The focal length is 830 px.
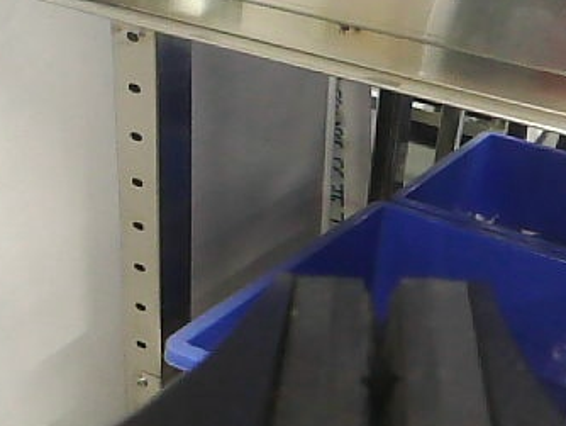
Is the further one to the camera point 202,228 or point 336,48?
point 202,228

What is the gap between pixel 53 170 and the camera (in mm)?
806

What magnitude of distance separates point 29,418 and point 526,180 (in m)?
0.757

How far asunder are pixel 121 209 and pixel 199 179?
0.128 meters

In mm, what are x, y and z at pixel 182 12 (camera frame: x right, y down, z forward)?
(-68, -135, 567)

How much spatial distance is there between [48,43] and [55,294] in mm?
252

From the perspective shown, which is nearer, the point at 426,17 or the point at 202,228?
the point at 426,17

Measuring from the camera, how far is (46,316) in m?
0.860

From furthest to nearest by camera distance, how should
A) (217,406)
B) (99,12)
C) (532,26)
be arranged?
(99,12), (532,26), (217,406)

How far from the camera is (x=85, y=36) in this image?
779mm

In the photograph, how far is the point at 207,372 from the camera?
0.093 meters

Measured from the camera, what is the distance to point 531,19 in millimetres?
442

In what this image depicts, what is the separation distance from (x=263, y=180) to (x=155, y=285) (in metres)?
0.270

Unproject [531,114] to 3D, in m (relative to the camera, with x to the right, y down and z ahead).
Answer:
(0.140, -0.056, 0.464)

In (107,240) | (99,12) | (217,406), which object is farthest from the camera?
(107,240)

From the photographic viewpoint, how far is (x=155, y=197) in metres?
0.817

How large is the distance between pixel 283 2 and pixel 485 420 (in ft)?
1.490

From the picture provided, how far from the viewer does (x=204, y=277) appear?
101.6 centimetres

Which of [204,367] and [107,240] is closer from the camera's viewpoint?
[204,367]

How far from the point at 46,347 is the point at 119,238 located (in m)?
0.125

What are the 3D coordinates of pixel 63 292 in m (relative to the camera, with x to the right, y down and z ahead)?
(-0.216, 0.077, 0.868)

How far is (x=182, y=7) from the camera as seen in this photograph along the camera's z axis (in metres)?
0.565

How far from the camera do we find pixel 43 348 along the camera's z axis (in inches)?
34.19
